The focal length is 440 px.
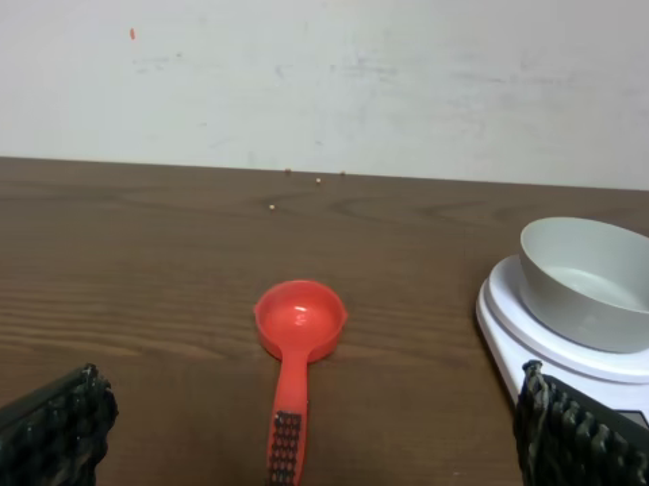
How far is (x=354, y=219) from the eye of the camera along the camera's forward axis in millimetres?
509

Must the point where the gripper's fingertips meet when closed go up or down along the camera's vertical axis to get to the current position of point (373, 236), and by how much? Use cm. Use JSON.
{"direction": "up", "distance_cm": 4.0}

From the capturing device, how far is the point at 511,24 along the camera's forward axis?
523 mm

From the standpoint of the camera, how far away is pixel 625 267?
345mm

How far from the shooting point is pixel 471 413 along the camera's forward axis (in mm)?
290

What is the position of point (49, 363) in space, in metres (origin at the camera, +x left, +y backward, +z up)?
(0.191, -0.300, -0.084)

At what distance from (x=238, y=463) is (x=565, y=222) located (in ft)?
0.992

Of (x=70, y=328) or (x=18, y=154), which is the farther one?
(x=18, y=154)

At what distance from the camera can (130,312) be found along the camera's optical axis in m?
0.349

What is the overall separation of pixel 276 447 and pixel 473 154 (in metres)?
0.490

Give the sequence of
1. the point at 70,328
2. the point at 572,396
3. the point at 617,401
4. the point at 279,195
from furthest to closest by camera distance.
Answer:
the point at 279,195, the point at 70,328, the point at 617,401, the point at 572,396

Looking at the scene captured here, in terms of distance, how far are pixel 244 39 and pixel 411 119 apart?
0.765 feet

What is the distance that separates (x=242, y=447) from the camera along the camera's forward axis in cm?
25.9

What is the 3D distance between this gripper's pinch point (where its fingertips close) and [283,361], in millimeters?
199

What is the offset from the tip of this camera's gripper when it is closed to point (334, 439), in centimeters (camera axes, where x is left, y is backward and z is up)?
(-0.8, -17.3, -8.6)

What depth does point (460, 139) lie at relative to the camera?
1.955 ft

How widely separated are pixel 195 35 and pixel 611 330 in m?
0.515

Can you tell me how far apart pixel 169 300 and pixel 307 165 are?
310 millimetres

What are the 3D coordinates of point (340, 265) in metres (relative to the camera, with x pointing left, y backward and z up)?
(-0.015, -0.428, -0.022)

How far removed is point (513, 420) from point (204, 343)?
0.726 ft

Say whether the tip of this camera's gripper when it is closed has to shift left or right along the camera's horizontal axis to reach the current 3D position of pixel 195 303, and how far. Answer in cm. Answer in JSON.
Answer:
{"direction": "left", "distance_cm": 10.6}

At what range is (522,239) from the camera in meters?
0.321

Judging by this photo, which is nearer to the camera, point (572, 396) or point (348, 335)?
point (572, 396)

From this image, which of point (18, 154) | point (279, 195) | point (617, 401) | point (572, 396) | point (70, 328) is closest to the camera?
point (572, 396)

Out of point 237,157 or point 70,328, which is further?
point 237,157

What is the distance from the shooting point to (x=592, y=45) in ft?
1.761

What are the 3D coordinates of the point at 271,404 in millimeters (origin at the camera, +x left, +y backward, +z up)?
(35, -286, -106)
